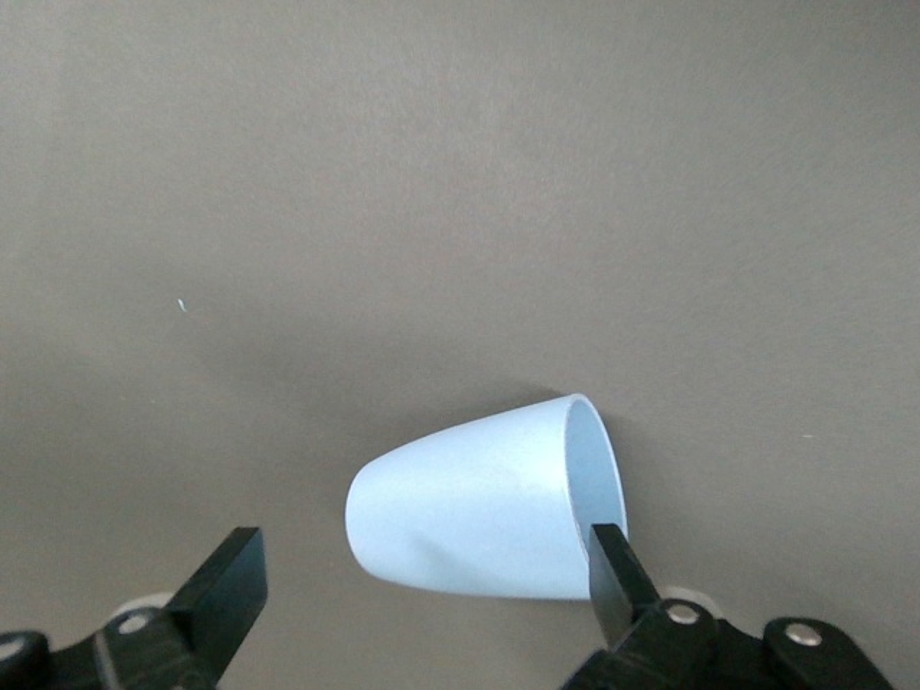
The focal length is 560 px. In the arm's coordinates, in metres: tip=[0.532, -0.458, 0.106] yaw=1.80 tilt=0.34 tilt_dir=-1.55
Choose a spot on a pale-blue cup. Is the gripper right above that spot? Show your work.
Pale-blue cup: pixel (482, 503)
Going straight down, the gripper lands at: (468, 524)
Error right in the picture ≈ 0.005 m
Error up in the picture ≈ 0.008 m
Picture right, in the arm's axes = (cos(yaw), sin(yaw)) = (cos(1.80), sin(1.80)) = (-0.227, 0.974)
Picture up, in the arm's axes = (-sin(yaw), cos(yaw)) = (-0.974, -0.227)
Move = error right × picture right + error up × picture up = 0.005 × (-0.227, 0.974) + 0.008 × (-0.974, -0.227) = (-0.009, 0.003) m
Goal = tip + move = (0.532, -0.458) + (-0.009, 0.003) = (0.523, -0.455) m
Distance to move = √((-0.009)² + 0.003²) = 0.009 m
Lined up (within 0.02 m)? 0.009 < 0.02, so yes
